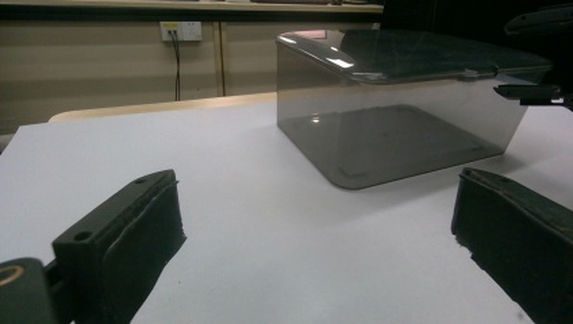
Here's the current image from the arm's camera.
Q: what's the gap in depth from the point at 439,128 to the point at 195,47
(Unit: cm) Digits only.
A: 108.8
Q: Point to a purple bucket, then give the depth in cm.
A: Not in the image.
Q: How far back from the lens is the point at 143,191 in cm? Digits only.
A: 7.5
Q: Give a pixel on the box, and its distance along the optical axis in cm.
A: 399,128, 23.2 cm
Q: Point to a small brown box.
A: Not in view.
